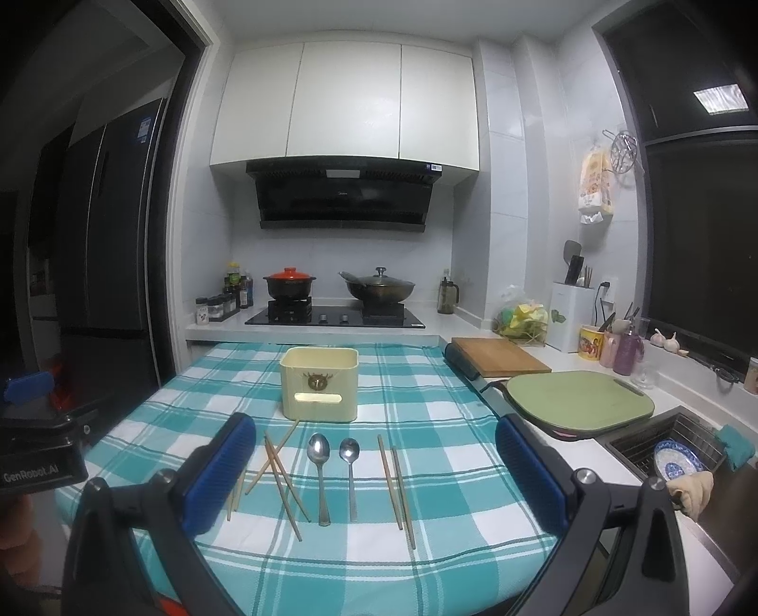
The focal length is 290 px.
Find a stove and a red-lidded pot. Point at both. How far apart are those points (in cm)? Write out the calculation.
Stove: at (301, 311), depth ≈ 129.6 cm
Red-lidded pot: at (288, 285), depth ≈ 124.7 cm
Offset in the image plane ≈ 12.3 cm
Depth offset = 129.6 - 124.7 = 4.9 cm
Straight-line distance = sqrt(offset in the image plane^2 + depth offset^2) = sqrt(12.3^2 + 4.9^2) = 13.2 cm
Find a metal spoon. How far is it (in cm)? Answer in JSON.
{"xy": [317, 446], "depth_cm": 47.4}
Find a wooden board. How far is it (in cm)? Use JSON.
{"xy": [501, 358], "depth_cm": 77.5}
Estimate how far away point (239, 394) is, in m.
0.664
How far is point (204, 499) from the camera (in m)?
0.065
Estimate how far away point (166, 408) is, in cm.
54.0
